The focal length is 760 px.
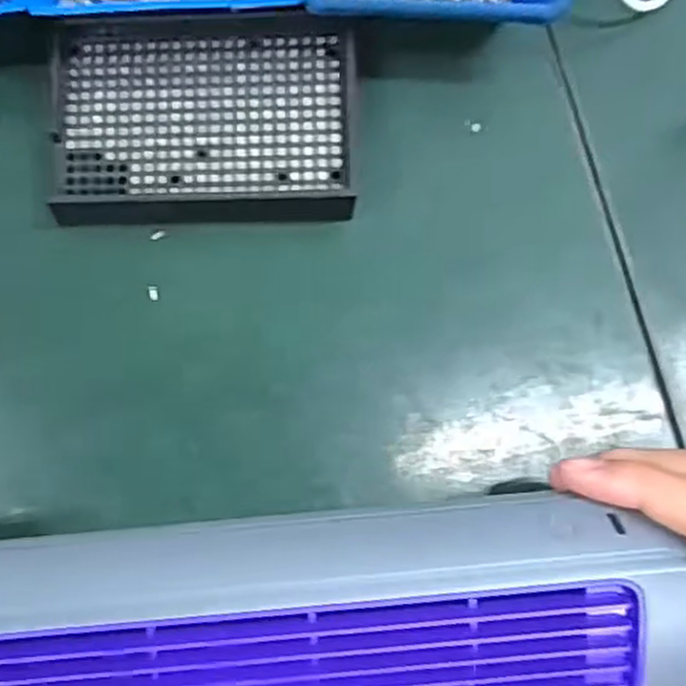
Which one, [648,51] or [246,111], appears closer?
[246,111]

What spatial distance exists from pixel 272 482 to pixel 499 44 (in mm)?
227

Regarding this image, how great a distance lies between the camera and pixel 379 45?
367mm

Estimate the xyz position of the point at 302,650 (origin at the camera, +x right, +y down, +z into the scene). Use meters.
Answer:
(-0.014, 0.096, 0.228)

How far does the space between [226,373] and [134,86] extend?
0.139 meters

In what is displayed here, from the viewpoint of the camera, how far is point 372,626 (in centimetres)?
23.3

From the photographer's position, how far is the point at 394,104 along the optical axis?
0.362 metres

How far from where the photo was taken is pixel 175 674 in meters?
0.221

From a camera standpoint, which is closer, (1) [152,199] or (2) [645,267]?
(1) [152,199]

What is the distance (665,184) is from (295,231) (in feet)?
0.551

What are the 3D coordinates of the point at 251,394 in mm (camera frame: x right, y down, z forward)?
(-43, 24, 335)

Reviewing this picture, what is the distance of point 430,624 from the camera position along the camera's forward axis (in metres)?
0.237

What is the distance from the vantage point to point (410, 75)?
36.9 cm

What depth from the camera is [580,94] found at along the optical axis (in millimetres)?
389

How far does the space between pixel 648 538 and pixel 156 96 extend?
0.877ft

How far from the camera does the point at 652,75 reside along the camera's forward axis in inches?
15.71

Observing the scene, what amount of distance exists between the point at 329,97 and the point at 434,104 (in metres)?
0.048

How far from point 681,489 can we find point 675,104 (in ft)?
0.714

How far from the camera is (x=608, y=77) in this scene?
39.3 centimetres

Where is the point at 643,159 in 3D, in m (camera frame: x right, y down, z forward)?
(0.128, -0.080, 0.386)
